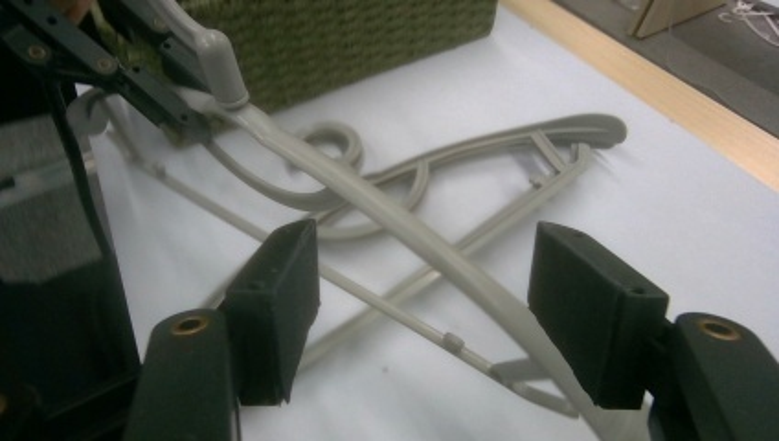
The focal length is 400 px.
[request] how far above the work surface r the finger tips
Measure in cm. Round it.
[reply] The drop is 17 centimetres.
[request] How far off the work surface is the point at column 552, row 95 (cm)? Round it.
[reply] It's 0 centimetres up.
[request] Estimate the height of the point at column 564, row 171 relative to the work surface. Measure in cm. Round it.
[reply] It's 3 centimetres up.
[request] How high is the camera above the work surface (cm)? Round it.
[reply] The camera is at 27 centimetres.
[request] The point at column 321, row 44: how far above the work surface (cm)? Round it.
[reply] It's 6 centimetres up.
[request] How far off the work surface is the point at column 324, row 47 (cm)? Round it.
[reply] It's 5 centimetres up.
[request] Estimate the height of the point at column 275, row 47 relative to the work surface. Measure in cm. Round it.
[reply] It's 7 centimetres up.
